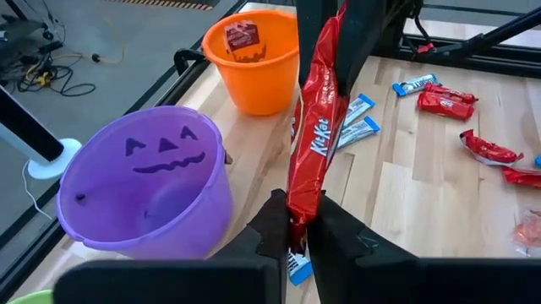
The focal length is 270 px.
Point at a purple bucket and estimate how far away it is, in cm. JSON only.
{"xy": [145, 201], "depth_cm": 39.7}
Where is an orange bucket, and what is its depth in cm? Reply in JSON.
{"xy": [250, 42], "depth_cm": 51.1}
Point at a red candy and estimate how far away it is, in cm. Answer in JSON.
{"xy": [433, 102], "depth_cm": 47.3}
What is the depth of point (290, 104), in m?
0.519
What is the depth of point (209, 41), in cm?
43.7
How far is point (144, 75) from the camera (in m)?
2.070
